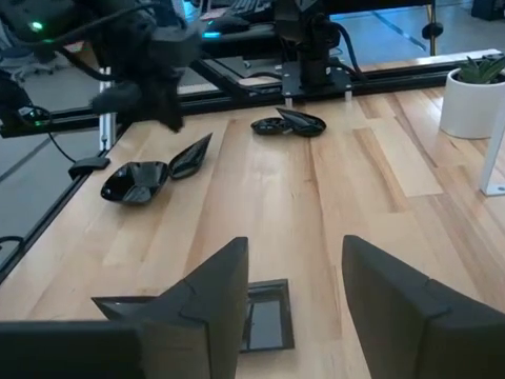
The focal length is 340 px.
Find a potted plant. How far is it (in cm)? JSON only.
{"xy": [476, 82], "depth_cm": 43.2}
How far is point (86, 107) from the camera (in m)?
0.712
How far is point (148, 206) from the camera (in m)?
0.428
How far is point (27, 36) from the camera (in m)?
0.345
